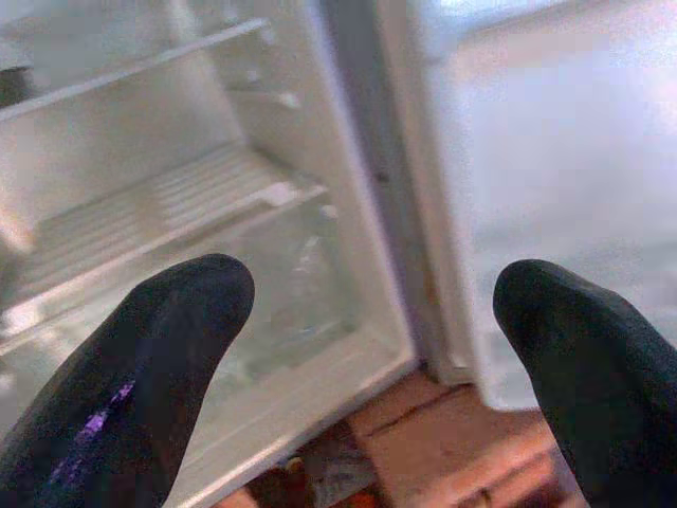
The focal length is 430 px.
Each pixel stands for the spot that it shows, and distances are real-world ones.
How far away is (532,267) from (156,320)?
7.5 centimetres

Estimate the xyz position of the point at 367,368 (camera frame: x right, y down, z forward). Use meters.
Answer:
(0.037, 0.151, 0.579)

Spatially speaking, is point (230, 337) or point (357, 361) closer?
point (230, 337)

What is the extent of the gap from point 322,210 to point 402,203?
0.516ft

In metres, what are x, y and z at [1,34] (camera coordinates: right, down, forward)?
(-0.397, -0.262, 0.499)

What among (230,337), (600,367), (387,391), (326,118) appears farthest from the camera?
(387,391)

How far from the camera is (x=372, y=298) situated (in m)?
0.563

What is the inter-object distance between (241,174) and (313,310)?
0.206 metres

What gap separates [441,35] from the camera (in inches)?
9.51

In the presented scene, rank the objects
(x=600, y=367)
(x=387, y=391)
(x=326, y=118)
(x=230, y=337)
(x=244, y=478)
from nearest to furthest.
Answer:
(x=600, y=367)
(x=230, y=337)
(x=326, y=118)
(x=244, y=478)
(x=387, y=391)

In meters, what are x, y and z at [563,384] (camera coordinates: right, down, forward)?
(0.041, 0.023, 0.078)

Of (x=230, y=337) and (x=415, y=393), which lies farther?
(x=415, y=393)

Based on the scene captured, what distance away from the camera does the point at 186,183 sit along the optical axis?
1.877 ft

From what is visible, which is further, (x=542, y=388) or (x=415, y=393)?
(x=415, y=393)

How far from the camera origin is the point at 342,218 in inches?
19.88

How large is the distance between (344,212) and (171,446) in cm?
43.0

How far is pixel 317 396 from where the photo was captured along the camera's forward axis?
566 millimetres

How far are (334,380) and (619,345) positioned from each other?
53.8 centimetres

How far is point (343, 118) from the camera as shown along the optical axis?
15.40 inches

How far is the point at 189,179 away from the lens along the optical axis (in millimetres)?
586

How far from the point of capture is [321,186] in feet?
1.651

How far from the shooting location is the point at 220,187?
1.718ft
